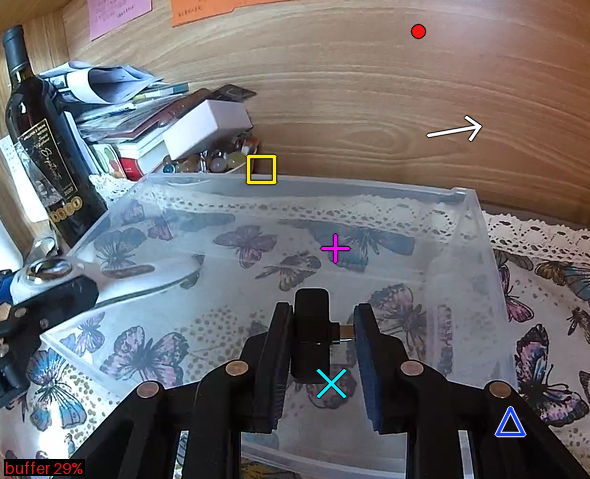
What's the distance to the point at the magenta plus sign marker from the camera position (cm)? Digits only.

23.4

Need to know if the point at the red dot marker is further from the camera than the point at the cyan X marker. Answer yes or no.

yes

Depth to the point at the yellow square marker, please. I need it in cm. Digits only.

35.0

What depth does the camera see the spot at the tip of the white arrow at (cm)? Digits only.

22.9

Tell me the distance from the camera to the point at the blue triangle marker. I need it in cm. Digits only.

4.4

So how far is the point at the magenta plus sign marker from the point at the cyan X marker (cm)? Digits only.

11.2

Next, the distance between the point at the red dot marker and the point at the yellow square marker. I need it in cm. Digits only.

23.5

